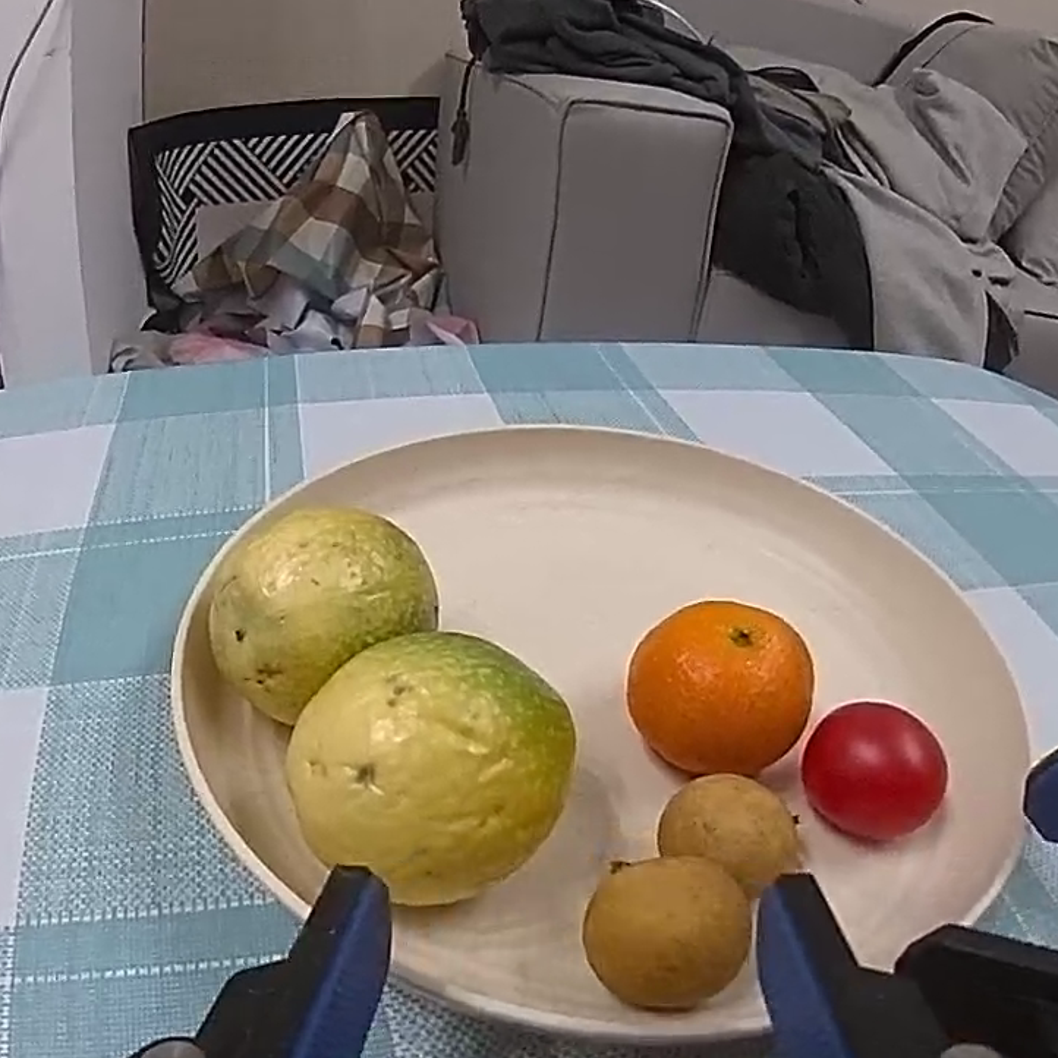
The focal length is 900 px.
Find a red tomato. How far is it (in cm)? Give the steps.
Pixel: (869, 765)
Endpoints: (825, 819), (921, 724)
Span in pixels = sqrt((921 - 825)^2 + (819 - 724)^2) = 135 px
Real span ≈ 2.9 cm
Depth = focal length * real span / span in pixels = 900 * 2.9 / 135 = 19.3 cm
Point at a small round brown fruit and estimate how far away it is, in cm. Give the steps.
Pixel: (739, 825)
Endpoints: (670, 801), (798, 858)
Span in pixels = sqrt((798 - 670)^2 + (858 - 801)^2) = 140 px
Real span ≈ 2.7 cm
Depth = focal length * real span / span in pixels = 900 * 2.7 / 140 = 17.4 cm
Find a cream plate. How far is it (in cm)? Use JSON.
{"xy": [560, 541], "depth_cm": 26.1}
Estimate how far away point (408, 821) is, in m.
0.139
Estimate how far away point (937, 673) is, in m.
0.224
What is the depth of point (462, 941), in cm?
16.2
